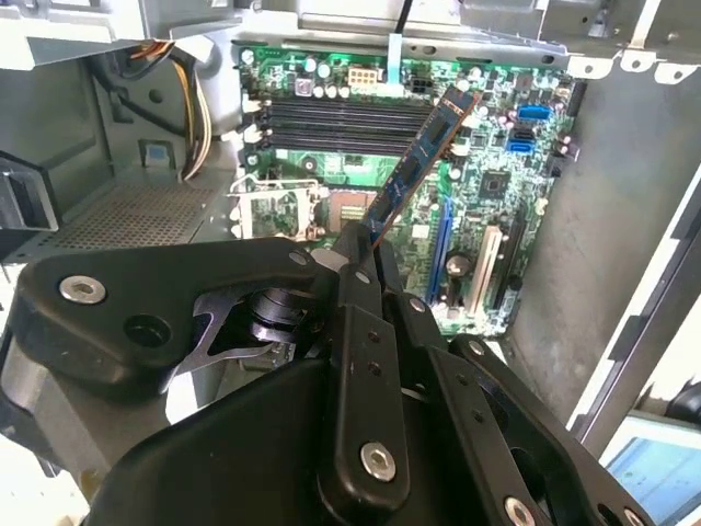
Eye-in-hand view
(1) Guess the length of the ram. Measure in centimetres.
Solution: Around 5.5 centimeters long.
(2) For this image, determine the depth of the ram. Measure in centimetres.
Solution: 15.0 centimeters or so.
